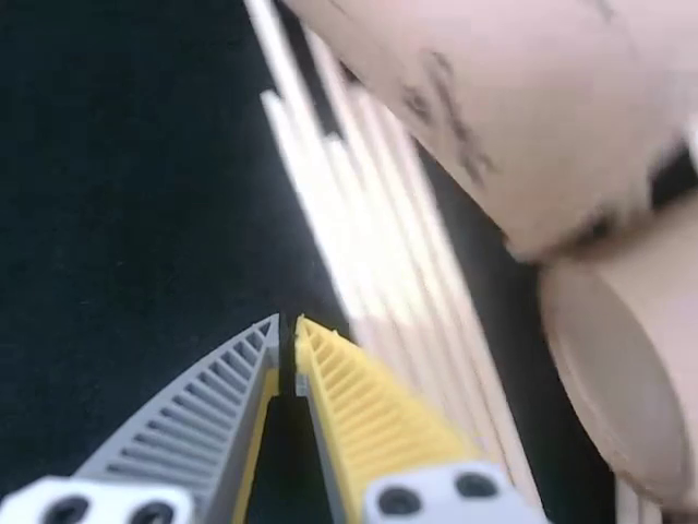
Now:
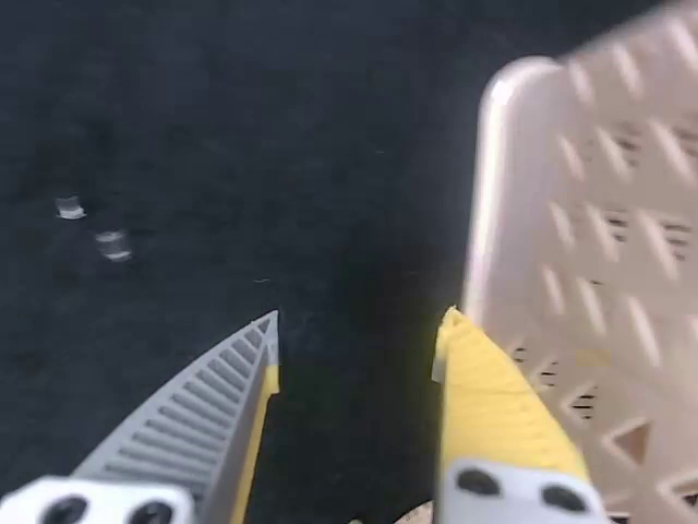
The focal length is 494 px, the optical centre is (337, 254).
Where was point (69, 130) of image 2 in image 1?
out of view
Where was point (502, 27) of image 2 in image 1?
out of view
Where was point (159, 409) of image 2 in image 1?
on the gripper
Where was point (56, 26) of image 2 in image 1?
out of view
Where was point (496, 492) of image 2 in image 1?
on the gripper
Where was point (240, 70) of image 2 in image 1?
out of view
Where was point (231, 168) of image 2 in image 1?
out of view
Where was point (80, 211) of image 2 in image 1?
out of view
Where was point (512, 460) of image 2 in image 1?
on the gripper
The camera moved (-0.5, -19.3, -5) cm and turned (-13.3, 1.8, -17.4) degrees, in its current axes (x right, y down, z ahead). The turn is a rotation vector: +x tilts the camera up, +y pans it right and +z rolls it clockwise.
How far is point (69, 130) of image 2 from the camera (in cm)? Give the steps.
Same point in image 1: out of view, so can't triangulate
Depth by eye ~ 13.6 cm
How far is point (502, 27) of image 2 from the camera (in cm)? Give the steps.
Same point in image 1: out of view, so can't triangulate
Depth by eye ~ 13.7 cm
